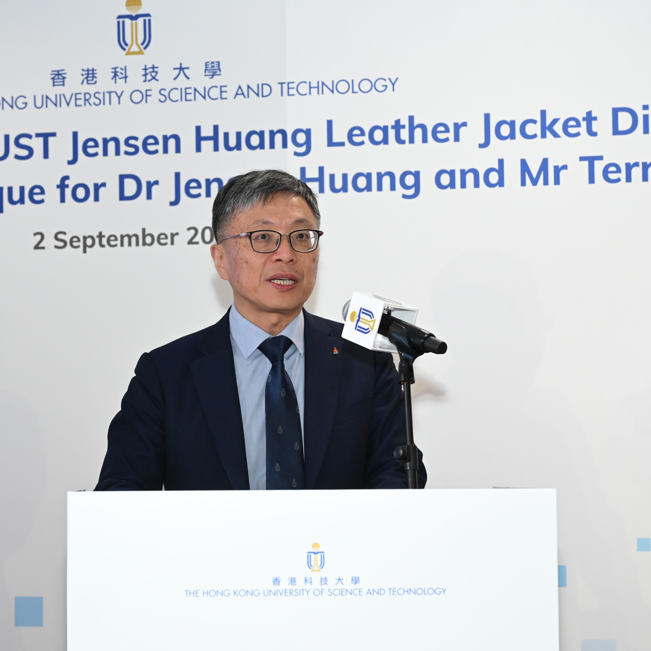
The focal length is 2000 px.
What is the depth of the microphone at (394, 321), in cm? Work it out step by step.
Edge pixels: (345, 320), (446, 344)
Physical size across the line of sight: about 16.4 cm
Size in pixels = sqrt((446 - 345)^2 + (344 - 320)^2) = 104 px
Distance from the camera = focal length * physical size / size in pixels = 2000 * 16.4 / 104 = 315.4 cm
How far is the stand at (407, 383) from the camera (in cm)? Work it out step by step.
Edge pixels: (401, 326), (414, 488)
Physical size across the line of sight: about 25.4 cm
Size in pixels = sqrt((414 - 401)^2 + (488 - 326)^2) = 163 px
Distance from the camera = focal length * physical size / size in pixels = 2000 * 25.4 / 163 = 311.7 cm
